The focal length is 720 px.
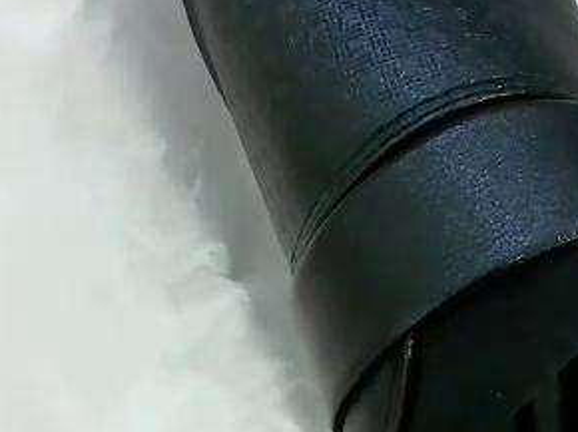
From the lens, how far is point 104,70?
17.7cm

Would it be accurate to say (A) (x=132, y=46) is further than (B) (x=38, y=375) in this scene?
No

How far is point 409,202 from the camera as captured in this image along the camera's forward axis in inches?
3.86

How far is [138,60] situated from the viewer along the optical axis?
0.174m

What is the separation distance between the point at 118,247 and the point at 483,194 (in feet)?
0.421

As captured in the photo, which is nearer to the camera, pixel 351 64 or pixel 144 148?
pixel 351 64

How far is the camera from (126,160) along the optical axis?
18.5 centimetres

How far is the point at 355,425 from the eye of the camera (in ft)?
0.339

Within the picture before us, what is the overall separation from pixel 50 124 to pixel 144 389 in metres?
0.086

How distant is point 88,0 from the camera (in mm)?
171

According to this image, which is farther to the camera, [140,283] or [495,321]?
[140,283]

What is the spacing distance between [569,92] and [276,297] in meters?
0.106

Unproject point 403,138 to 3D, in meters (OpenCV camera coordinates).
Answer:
(0.016, -0.011, 0.101)

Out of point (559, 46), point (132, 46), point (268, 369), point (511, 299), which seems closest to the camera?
point (511, 299)

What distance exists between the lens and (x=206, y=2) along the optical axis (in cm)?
12.6

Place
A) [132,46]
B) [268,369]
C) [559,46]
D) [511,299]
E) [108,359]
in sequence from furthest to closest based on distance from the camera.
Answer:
[108,359] > [268,369] > [132,46] > [559,46] > [511,299]

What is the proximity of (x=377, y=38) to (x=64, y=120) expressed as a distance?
0.366 feet

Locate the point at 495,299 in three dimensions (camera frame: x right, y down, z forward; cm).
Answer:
(2.6, 1.0, 8.9)

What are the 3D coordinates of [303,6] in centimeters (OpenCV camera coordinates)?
(0.3, -3.3, 11.1)

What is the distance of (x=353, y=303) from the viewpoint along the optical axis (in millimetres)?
101

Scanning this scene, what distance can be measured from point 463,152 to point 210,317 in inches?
4.43

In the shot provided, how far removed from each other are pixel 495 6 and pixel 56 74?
12.2cm

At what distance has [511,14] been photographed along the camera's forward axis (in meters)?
0.107
